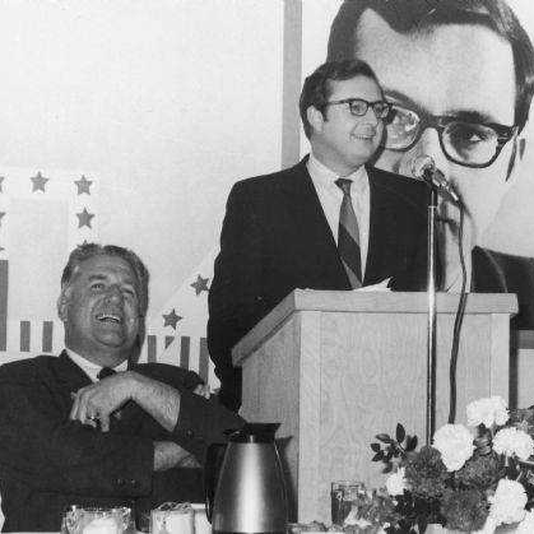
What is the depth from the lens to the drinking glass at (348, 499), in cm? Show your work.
Edge pixels: (341, 480), (341, 525)
Physical size across the view ~ 8.9 cm
Size in pixels = 525 - 480 = 45 px
Focal length ~ 1190 px
Depth = focal length * physical size / size in pixels = 1190 * 8.9 / 45 = 235.4 cm
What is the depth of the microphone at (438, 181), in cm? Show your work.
Edge pixels: (412, 165), (461, 201)
Physical size across the view ~ 14.8 cm
Size in pixels = sqrt((461 - 412)**2 + (201 - 165)**2) = 61 px
Depth = focal length * physical size / size in pixels = 1190 * 14.8 / 61 = 288.7 cm
